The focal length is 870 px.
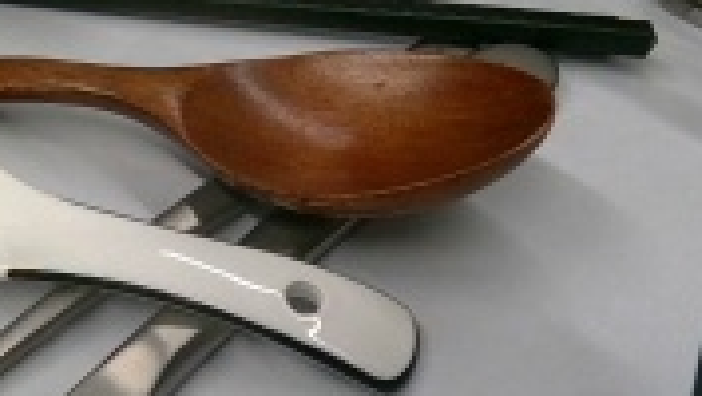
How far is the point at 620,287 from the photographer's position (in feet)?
0.516

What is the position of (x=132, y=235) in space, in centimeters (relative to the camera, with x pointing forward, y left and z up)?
(14.4, 3.7, -0.6)

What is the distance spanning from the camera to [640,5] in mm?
212

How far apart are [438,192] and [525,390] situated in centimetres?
3.5

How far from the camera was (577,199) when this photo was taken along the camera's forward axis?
0.171 m

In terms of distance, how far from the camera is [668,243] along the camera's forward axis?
164mm

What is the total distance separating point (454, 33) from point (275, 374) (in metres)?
0.091

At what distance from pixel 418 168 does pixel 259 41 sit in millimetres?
72

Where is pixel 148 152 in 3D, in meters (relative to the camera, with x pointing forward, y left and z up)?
(0.176, 0.042, 0.009)

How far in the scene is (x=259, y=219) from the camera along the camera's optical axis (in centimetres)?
15.8

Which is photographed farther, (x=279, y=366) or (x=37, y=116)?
(x=37, y=116)

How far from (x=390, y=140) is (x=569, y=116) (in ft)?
0.175

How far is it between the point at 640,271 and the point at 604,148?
0.031 metres

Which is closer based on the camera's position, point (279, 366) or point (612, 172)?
point (279, 366)

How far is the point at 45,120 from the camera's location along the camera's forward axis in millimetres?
182

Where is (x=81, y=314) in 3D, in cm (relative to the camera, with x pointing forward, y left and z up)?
(14.6, 4.7, -2.0)

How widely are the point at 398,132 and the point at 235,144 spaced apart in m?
0.028

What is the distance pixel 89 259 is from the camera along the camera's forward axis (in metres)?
0.141

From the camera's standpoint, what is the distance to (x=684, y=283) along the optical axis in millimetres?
158

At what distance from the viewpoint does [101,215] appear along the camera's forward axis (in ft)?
0.482
